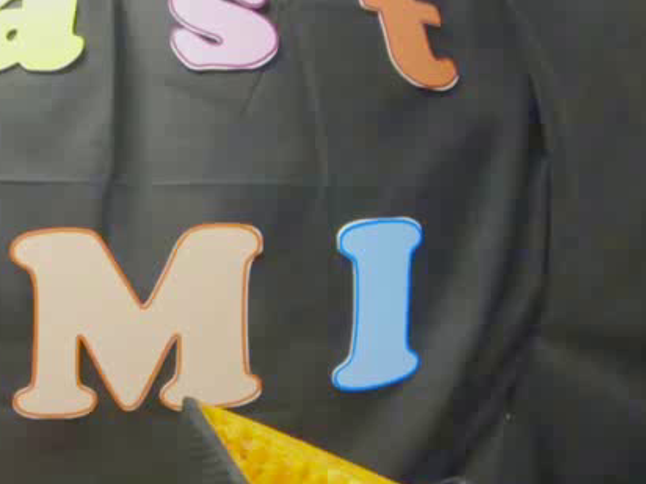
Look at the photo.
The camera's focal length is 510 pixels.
How far off is point column 225, row 310 from point column 58, row 201, in metres? Looks like 0.308 m.
Who's farther from the camera here, point column 5, row 451 or point column 333, row 334? Point column 333, row 334 lies farther out.
Is point column 68, row 422 nearer to the point the photo was taken from than point column 283, row 25? yes
Estimate the distance between the camera and point column 225, row 310. Report lengths in metres. It's 0.738 m away.
Depth to point column 140, row 431, please. Report lengths in metres. Depth: 0.670 m.
Say the depth of point column 58, row 201. Report lengths in metres. Depth: 0.666 m.
